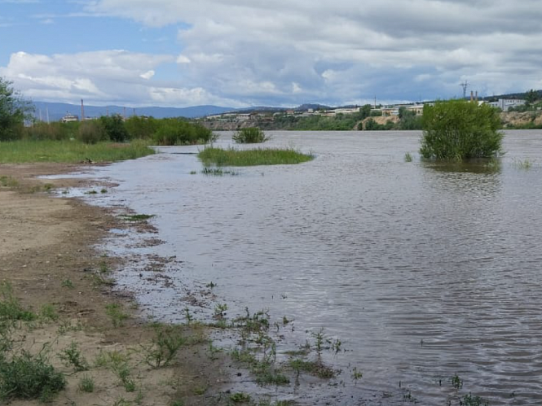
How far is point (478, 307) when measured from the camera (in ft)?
30.4

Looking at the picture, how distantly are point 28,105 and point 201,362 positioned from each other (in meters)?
63.9

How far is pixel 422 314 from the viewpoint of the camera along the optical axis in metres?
8.93

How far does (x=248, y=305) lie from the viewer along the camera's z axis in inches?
371

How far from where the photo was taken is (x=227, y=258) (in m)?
12.9

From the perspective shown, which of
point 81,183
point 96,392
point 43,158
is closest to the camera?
point 96,392

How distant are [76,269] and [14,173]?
22.8 meters

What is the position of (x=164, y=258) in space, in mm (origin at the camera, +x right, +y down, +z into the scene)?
(-2139, 1112, 12769)

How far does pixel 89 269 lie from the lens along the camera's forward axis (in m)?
11.1

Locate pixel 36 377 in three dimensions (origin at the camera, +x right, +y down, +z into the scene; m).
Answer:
(-2.08, 1.56, 5.69)

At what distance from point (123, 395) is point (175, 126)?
235 ft

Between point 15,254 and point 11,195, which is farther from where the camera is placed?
point 11,195

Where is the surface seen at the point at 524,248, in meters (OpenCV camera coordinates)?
(5.54, 1.00, 13.66)

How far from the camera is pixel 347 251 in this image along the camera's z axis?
532 inches

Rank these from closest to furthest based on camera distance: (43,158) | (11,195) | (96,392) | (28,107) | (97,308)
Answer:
(96,392) → (97,308) → (11,195) → (43,158) → (28,107)

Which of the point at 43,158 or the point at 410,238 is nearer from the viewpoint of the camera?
the point at 410,238

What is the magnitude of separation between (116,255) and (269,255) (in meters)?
3.08

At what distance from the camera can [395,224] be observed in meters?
17.2

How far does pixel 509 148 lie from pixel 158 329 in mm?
61324

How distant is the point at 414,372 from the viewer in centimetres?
677

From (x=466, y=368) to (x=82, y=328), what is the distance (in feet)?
14.9

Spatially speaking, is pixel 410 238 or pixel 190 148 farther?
pixel 190 148

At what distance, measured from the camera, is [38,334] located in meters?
7.38
